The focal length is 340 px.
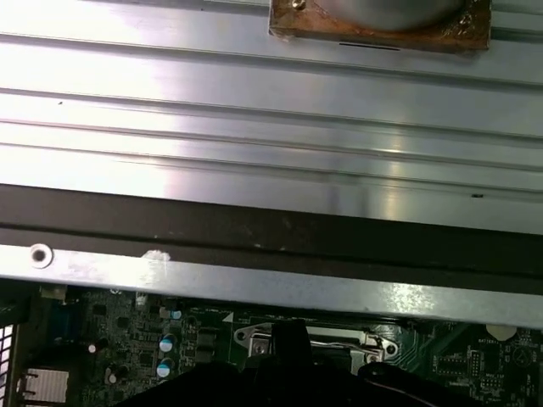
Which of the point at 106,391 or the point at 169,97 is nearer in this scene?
the point at 106,391

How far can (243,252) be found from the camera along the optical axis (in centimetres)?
6.5

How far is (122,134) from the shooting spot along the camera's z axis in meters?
0.247

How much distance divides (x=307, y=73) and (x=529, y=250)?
8.19 inches

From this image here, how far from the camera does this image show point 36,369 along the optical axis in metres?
0.179

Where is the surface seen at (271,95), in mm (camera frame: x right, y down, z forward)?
(2, -82, 246)

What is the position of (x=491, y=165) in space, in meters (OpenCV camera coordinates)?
(0.166, -0.031, 0.249)

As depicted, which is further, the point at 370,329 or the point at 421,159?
the point at 421,159

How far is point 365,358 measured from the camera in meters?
0.204

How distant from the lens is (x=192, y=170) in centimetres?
24.7

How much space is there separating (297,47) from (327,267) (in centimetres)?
22.2

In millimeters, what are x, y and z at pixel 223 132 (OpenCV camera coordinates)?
(-34, -55, 247)

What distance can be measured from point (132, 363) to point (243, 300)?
0.597 ft

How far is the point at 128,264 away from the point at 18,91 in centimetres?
25.9

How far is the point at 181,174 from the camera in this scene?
24.7cm

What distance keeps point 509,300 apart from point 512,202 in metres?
0.224

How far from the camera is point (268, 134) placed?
0.812 feet

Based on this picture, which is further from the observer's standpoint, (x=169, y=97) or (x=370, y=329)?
(x=169, y=97)

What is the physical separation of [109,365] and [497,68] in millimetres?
339

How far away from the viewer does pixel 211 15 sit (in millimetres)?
248

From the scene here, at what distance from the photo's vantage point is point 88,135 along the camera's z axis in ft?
0.811
